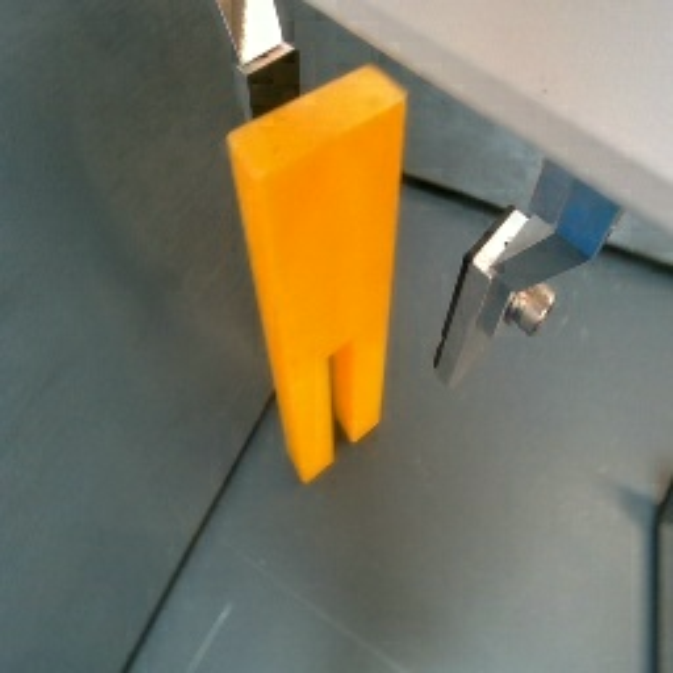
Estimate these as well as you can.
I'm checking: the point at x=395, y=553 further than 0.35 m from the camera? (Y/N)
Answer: N
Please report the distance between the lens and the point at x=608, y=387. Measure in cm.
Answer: 24.8
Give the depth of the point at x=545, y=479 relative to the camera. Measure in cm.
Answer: 22.3
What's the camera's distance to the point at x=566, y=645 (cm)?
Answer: 18.6
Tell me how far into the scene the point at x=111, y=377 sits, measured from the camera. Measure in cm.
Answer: 19.1
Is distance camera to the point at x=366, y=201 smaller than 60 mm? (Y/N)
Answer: N
